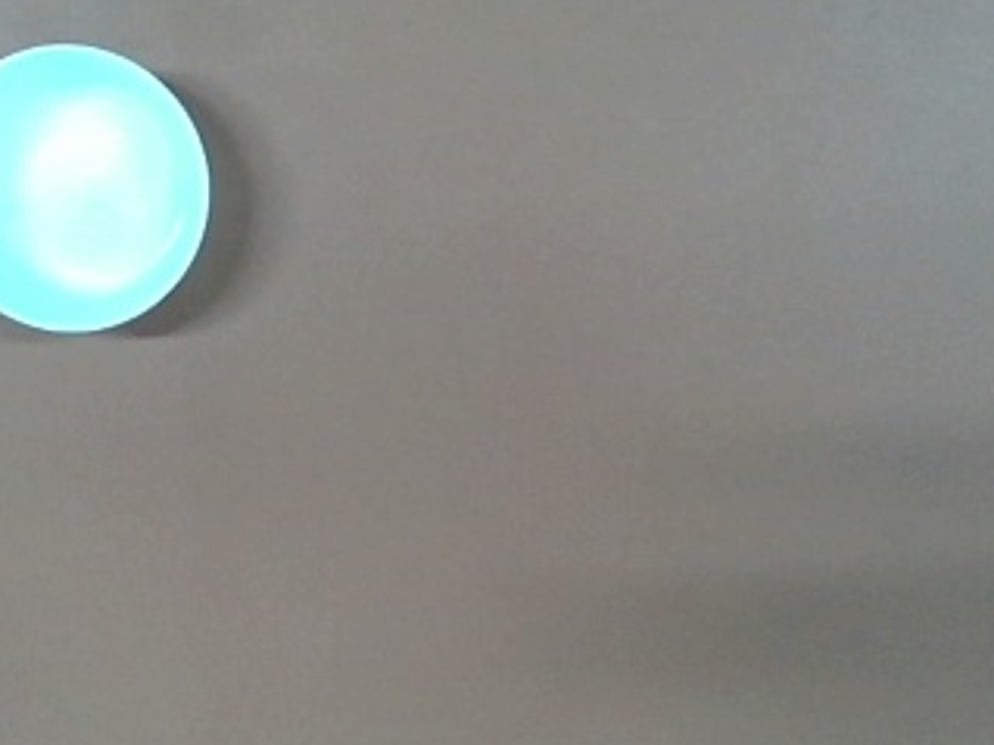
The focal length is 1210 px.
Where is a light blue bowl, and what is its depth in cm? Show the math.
Position in the image: (70, 179)
Edge pixels: (68, 45), (68, 331)
Size in pixels = 331 - 45 = 286 px
Actual size ≈ 12.2 cm
Depth = focal length * actual size / size in pixels = 1210 * 12.2 / 286 = 51.6 cm
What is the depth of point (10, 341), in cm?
56.0
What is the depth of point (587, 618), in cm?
56.7
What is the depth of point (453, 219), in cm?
54.3
